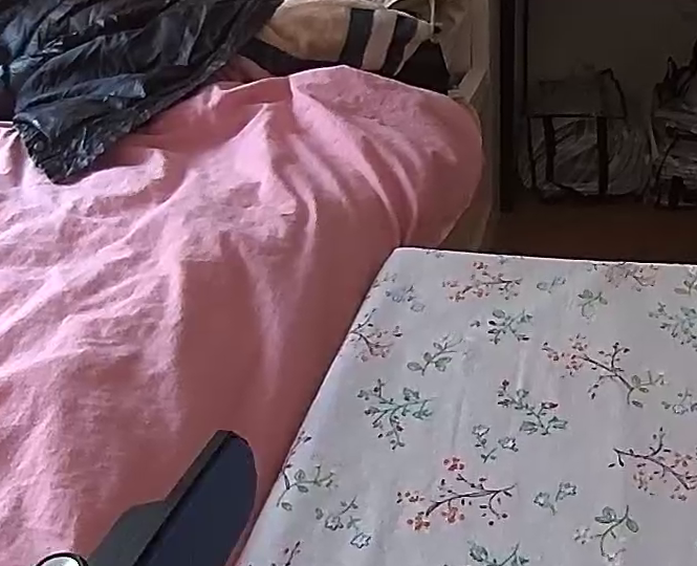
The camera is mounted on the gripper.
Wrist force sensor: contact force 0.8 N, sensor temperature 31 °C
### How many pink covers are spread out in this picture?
There is one pink cover.

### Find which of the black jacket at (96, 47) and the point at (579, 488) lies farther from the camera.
the black jacket at (96, 47)

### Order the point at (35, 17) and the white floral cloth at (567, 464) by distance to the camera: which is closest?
the white floral cloth at (567, 464)

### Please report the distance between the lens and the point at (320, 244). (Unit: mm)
498 millimeters

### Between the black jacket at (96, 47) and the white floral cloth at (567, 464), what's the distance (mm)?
769 millimeters

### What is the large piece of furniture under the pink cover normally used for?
It is a bed, normally used for sleeping or resting.

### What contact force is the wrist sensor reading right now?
0.8 N

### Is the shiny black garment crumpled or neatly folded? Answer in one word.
Crumpled

